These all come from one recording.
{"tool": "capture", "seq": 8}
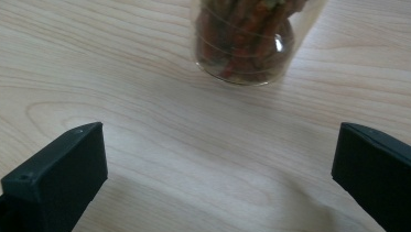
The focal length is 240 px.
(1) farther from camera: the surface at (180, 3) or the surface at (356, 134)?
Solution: The surface at (180, 3).
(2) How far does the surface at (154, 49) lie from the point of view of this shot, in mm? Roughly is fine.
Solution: 148mm.
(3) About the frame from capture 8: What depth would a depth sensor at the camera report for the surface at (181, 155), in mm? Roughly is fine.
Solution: 112mm.
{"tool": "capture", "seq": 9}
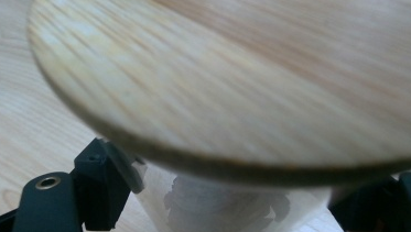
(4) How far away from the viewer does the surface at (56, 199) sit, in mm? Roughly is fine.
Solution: 60mm.
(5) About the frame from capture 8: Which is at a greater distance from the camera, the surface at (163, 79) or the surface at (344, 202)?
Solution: The surface at (163, 79).
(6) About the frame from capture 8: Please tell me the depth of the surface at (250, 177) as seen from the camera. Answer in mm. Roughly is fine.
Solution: 109mm.
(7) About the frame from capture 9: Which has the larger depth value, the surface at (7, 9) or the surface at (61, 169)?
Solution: The surface at (7, 9).
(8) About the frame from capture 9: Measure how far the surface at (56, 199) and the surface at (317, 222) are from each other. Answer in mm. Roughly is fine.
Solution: 163mm.
